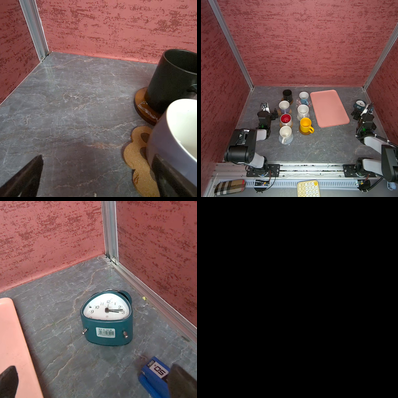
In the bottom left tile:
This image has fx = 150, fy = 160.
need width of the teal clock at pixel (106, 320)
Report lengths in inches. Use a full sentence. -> Measured across, the teal clock at pixel (106, 320) comes to 3.2 in.
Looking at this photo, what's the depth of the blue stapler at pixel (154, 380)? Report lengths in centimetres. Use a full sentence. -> The distance from the camera to the blue stapler at pixel (154, 380) is 19.1 cm.
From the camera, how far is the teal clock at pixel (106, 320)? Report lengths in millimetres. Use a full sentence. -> From where the picture was taken, the teal clock at pixel (106, 320) is about 235 mm away.
